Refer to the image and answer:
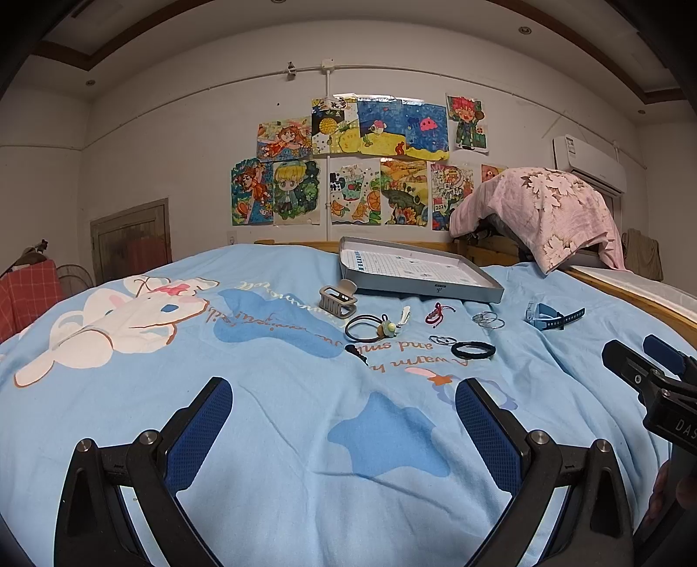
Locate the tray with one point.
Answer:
(418, 288)

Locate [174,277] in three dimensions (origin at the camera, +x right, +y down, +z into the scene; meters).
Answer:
(-0.326, -0.051, 0.441)

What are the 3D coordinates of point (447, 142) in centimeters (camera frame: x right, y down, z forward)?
(56.5, -88.9, 120.7)

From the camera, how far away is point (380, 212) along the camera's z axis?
1337 millimetres

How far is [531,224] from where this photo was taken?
63.5 centimetres

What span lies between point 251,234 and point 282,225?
0.603 feet

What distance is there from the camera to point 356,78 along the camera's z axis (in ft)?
3.628

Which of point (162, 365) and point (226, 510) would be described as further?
point (162, 365)

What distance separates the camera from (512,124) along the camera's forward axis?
1134 mm

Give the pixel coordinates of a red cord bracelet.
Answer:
[438, 314]

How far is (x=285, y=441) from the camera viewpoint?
175mm

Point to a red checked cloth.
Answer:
(26, 297)

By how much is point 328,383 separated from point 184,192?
159.8 cm

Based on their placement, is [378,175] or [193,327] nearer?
[193,327]

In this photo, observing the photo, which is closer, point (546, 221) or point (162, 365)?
point (162, 365)

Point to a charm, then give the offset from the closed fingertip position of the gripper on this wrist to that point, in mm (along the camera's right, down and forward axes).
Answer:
(370, 329), offset (38, 3, 259)

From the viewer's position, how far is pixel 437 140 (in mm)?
1207

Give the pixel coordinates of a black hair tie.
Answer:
(473, 350)

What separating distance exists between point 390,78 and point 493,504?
171.6 centimetres

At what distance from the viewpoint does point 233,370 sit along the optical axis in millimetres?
230

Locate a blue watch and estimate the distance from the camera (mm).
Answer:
[553,316], 354 mm

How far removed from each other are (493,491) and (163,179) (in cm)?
190.6

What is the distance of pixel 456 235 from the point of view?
1.197m
